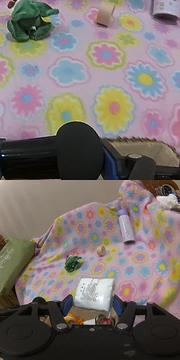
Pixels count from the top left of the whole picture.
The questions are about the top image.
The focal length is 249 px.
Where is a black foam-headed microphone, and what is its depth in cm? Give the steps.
Pixel: (78, 155)
Opposite edges: (56, 156), (103, 153)
Span in the image = sqrt((103 - 56)^2 + (156 - 153)^2) = 47 px
Physical span: about 2.4 cm
Distance from the camera = focal length * physical span / span in the image = 249 * 2.4 / 47 = 12.7 cm
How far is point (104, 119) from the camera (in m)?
0.309
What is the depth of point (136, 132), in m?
0.302
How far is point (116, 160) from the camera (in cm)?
11.0
